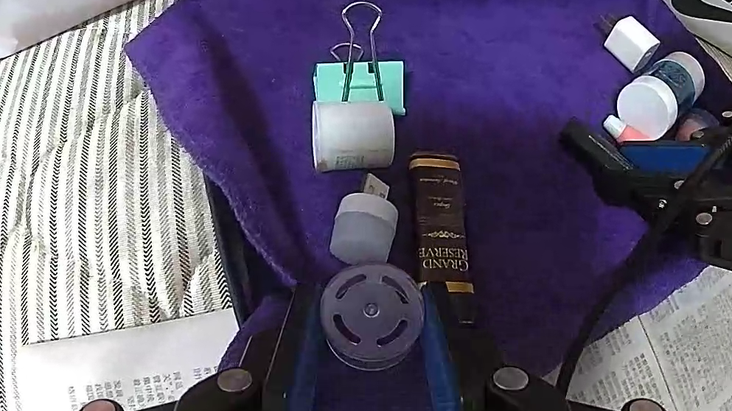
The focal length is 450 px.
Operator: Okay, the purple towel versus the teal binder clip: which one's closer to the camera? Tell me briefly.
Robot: Closer: the teal binder clip
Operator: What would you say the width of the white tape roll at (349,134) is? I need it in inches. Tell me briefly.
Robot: Just about 1.3 in.
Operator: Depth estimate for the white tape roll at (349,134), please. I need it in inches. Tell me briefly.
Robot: Looks like 6.9 in.
